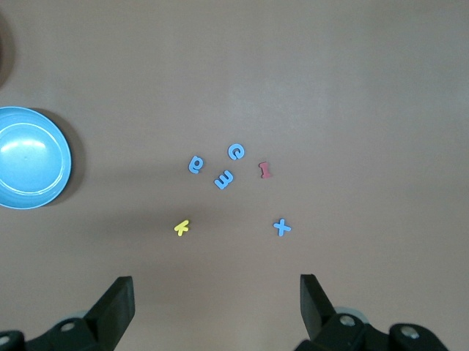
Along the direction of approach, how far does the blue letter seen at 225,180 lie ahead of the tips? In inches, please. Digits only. 16.4
